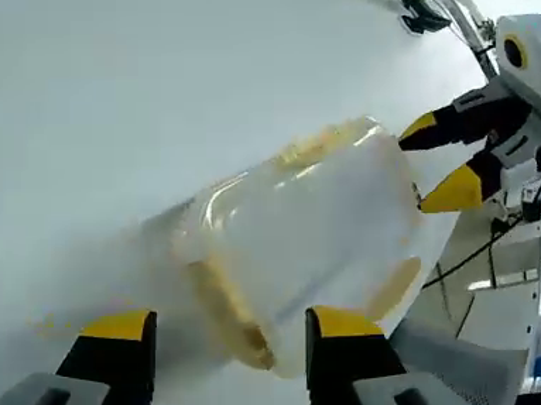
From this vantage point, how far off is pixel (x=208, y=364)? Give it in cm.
About 18.1 cm.
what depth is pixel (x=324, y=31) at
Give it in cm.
About 34.3 cm.
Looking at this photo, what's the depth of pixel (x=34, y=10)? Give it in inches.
About 5.7 in.
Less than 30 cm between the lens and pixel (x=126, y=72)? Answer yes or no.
Yes.
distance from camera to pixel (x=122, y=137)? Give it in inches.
About 7.1 in.
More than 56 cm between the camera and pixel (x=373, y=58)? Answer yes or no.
No.
